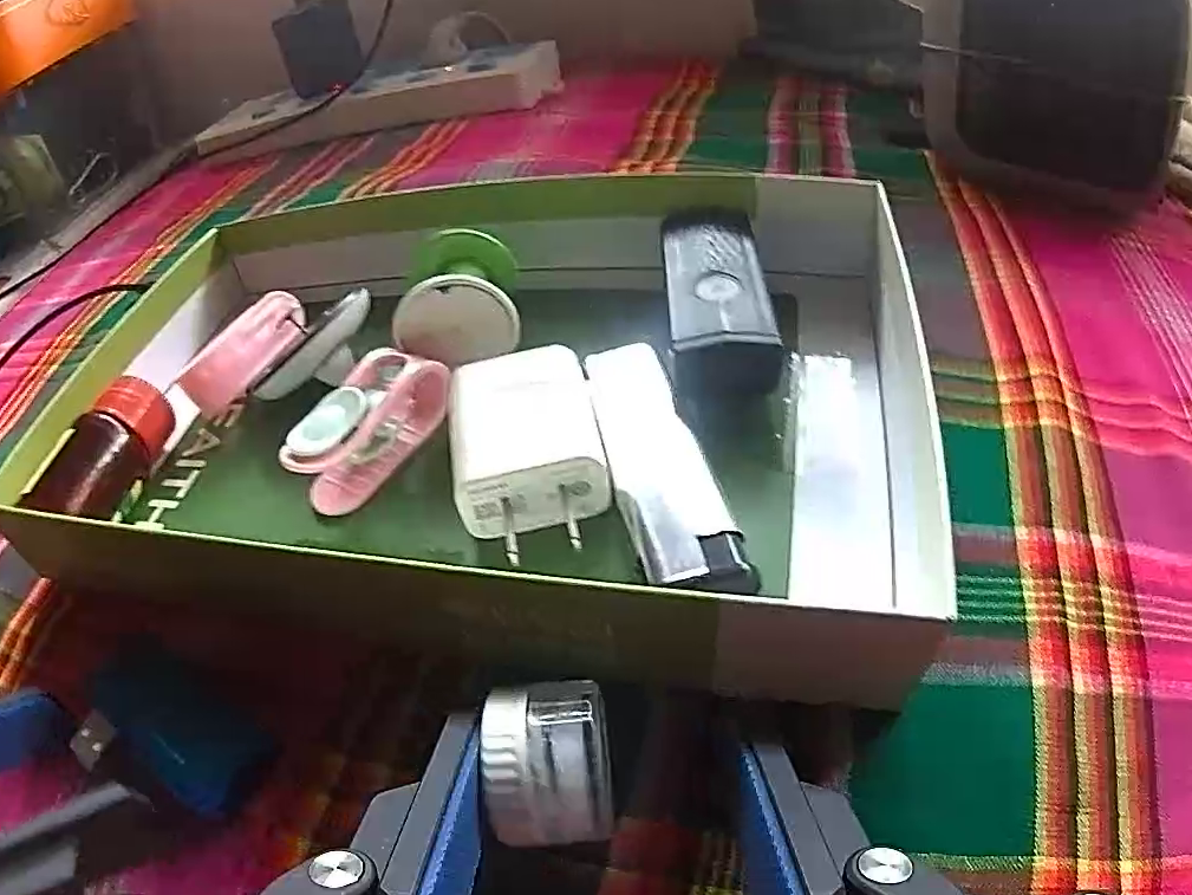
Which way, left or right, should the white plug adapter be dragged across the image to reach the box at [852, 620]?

right

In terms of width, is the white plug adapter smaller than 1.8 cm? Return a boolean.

false

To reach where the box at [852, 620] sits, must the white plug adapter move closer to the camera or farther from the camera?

closer

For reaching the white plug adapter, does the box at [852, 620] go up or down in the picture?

up

